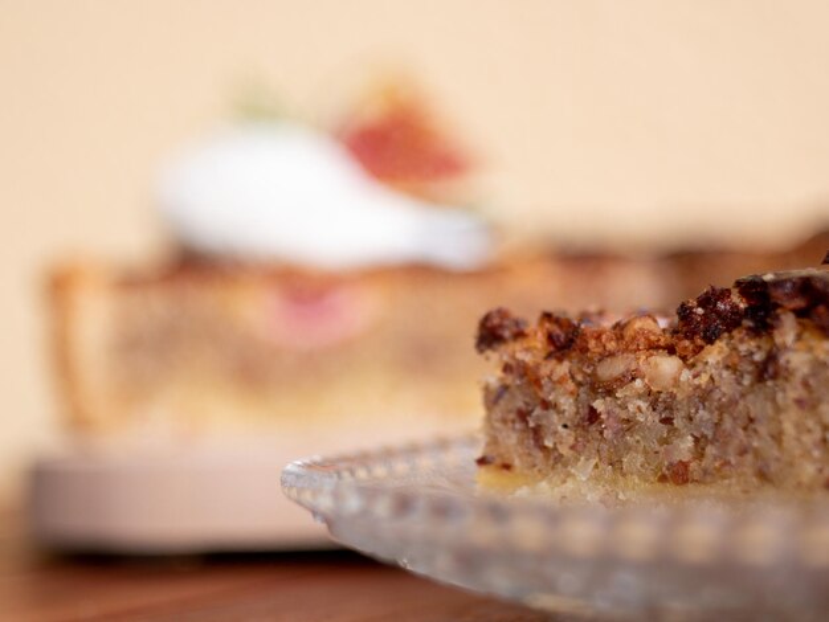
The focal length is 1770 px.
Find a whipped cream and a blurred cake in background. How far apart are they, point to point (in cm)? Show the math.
Whipped cream: pixel (307, 204), depth ≈ 44.0 cm
Blurred cake in background: pixel (311, 294), depth ≈ 43.9 cm
Difference across the image ≈ 2.2 cm
Depth difference = 44.0 - 43.9 = 0.1 cm
Distance = √(difference across the image² + depth difference²) = √(2.2² + 0.1²) = 2.2 cm
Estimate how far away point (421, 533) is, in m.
0.225
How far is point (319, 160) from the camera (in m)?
0.451
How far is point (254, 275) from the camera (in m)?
0.441
